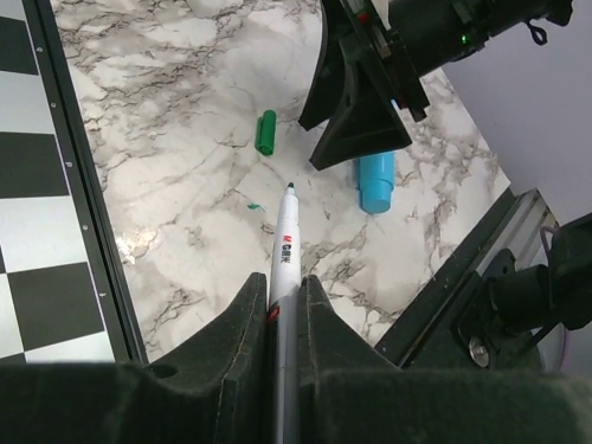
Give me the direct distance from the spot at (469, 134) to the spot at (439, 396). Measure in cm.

68.9 centimeters

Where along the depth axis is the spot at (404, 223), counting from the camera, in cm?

46.3 centimeters

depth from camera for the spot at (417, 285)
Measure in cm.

43.6 centimeters

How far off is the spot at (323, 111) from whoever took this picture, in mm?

394 millimeters

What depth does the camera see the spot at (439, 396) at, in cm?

3.2 centimeters

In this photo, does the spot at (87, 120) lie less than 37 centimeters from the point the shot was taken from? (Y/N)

Y

